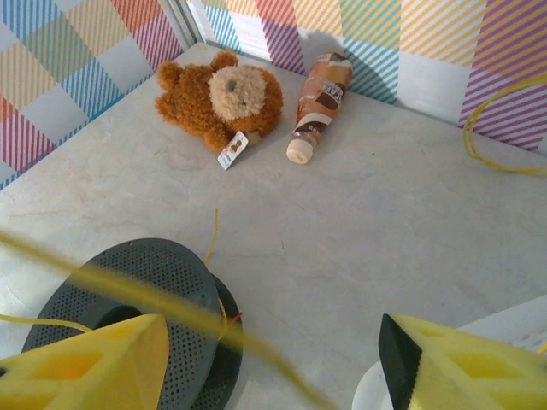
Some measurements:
> A cursor meant for the brown teddy bear at column 217, row 100 was placed on the small bottle at column 329, row 79 by mistake. Which direction, as seen in this photo, corrects it: right or left?
left
> Sweeping across the image from its left edge, which of the brown teddy bear at column 217, row 100 or the small bottle at column 329, row 79 would the gripper draw level with first?
the brown teddy bear
